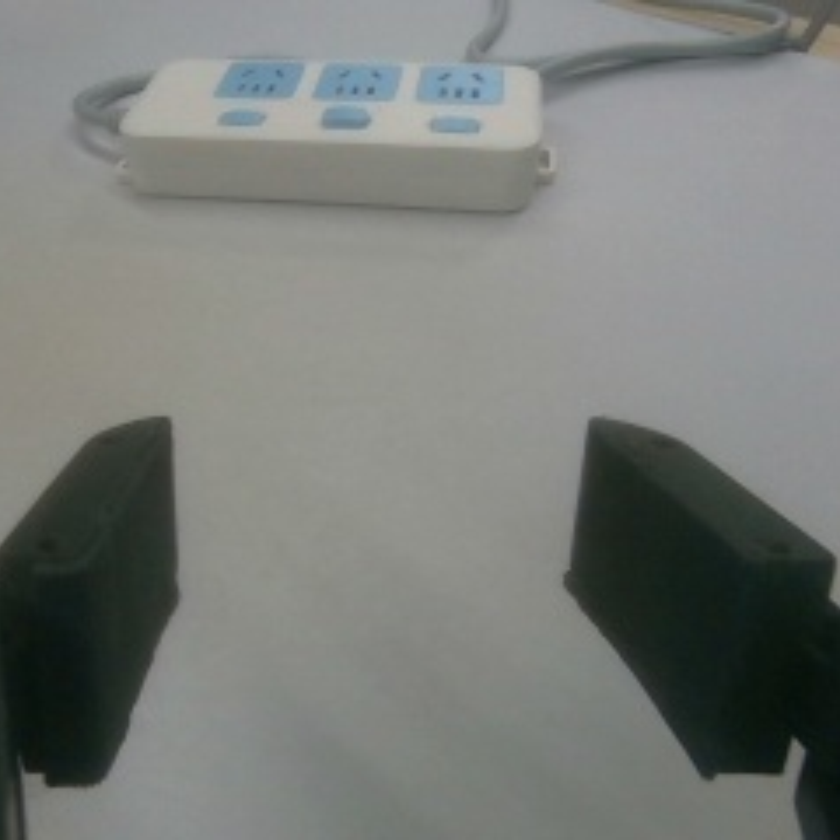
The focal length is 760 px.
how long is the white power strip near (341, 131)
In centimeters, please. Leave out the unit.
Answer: 16.2
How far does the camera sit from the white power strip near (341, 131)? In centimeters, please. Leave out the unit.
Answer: 29.2
